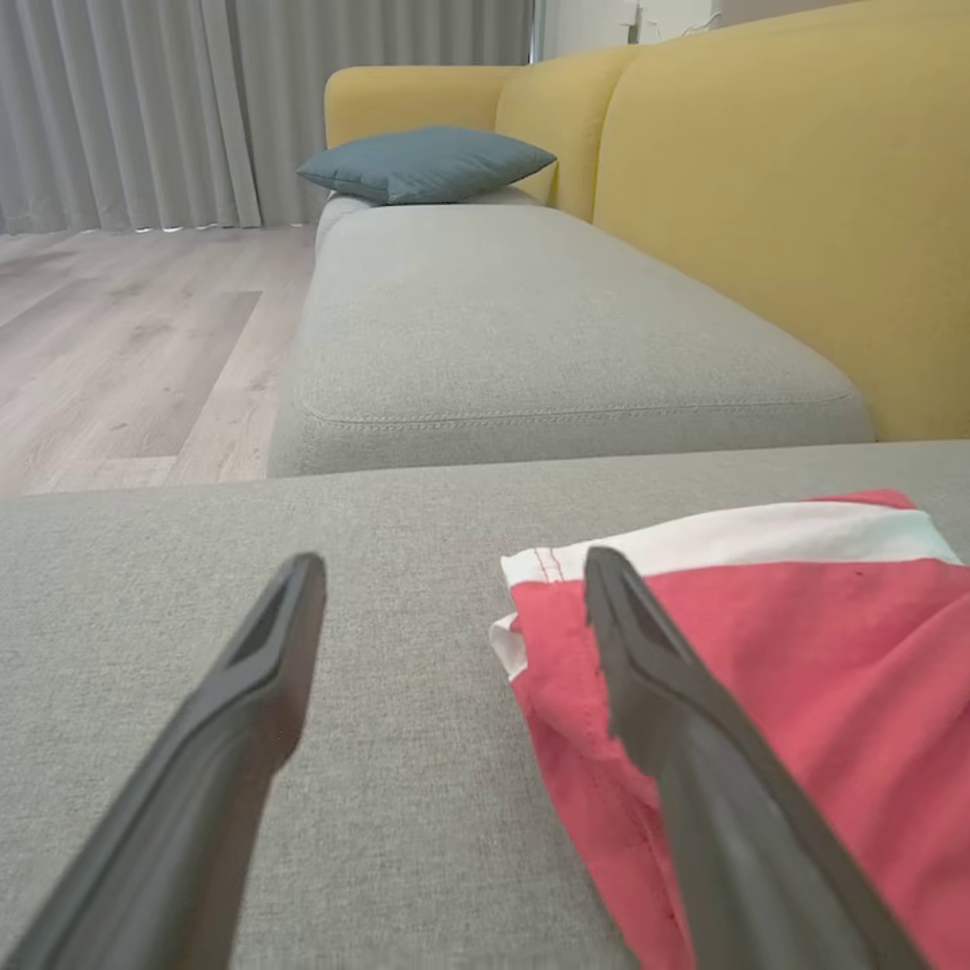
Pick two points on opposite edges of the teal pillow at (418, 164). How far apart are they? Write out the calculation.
Physical size ≈ 66.3 cm
Edges: (298, 169), (554, 160)
Size in the image = √((554 - 298)² + (169 - 160)²) = 256 px
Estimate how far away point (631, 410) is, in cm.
56.7
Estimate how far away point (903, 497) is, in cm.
23.0
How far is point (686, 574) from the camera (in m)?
0.195
